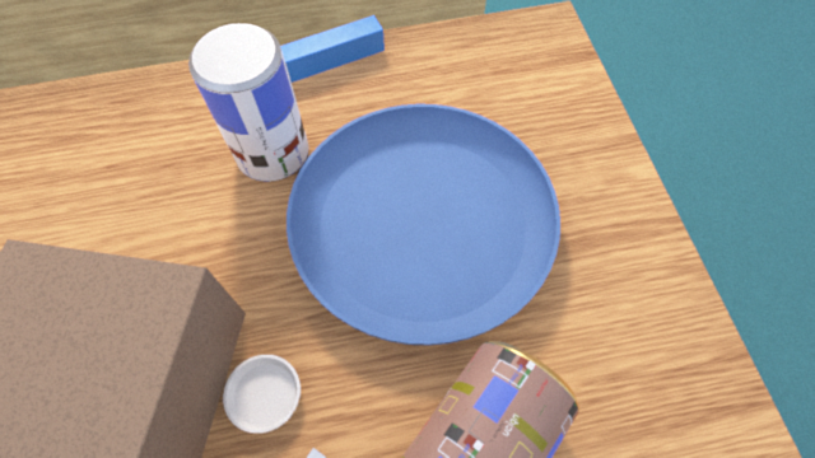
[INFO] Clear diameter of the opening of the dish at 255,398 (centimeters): 5.0
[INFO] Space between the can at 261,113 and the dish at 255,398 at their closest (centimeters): 15.5
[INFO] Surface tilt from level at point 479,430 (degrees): 13
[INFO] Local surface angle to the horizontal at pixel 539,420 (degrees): 27
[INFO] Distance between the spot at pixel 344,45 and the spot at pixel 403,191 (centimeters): 16.4
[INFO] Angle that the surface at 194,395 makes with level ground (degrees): 90
